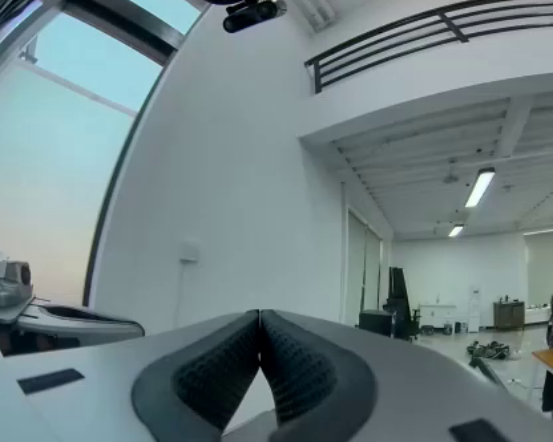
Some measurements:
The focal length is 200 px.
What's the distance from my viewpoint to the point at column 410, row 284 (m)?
5.040 m
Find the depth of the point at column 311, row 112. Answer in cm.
169.5 cm
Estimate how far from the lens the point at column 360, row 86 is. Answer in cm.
141.5 cm
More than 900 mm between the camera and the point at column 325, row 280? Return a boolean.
true
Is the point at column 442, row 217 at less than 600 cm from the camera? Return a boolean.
true
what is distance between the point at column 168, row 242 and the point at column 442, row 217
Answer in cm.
514.6 cm
